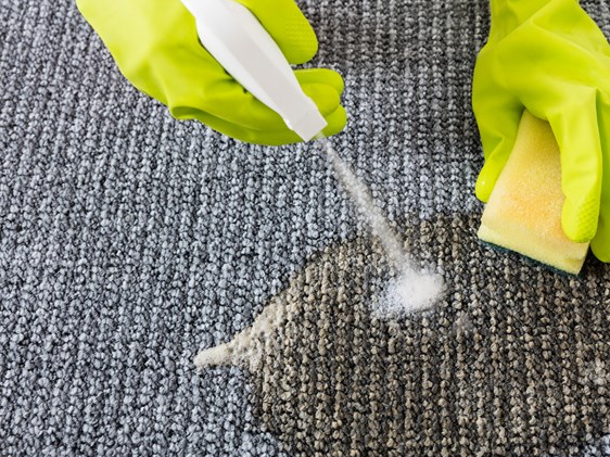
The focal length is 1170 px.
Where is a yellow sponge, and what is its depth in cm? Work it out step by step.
Pixel: (533, 202)
Edge pixels: (524, 113), (539, 261)
Span in the image = sqrt((539 - 524)^2 + (261 - 113)^2) = 149 px
Physical span ≈ 8.3 cm
Distance = focal length * physical span / span in the image = 1170 * 8.3 / 149 = 65.2 cm
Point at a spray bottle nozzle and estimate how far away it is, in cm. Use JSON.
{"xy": [251, 55], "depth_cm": 56.4}
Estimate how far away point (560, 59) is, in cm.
66.4
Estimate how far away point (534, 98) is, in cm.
66.6
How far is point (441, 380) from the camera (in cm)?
65.3
